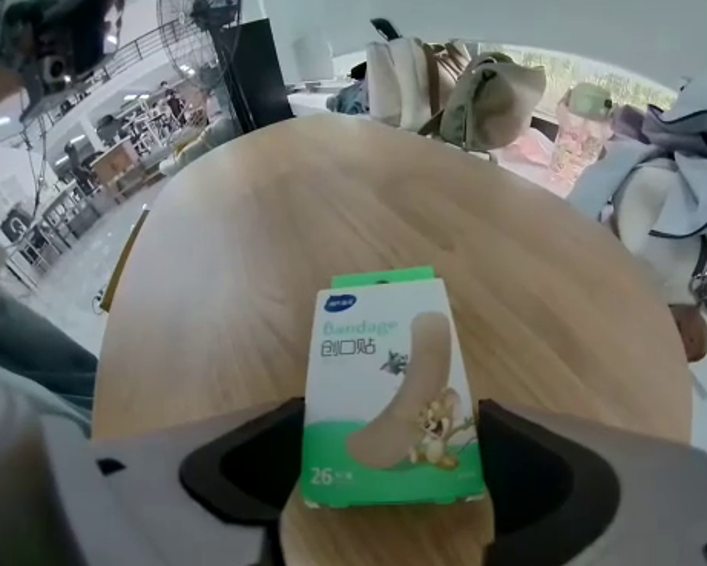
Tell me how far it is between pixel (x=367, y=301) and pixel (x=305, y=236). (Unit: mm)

approximately 120 millimeters

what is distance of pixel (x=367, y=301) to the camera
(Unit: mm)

approximately 113 millimeters

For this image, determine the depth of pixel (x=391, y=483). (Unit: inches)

approximately 2.5 inches

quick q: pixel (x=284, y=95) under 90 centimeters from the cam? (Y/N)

N

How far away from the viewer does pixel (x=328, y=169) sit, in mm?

approximately 306 millimeters

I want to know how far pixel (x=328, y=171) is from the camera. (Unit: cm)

approximately 30.2 centimeters

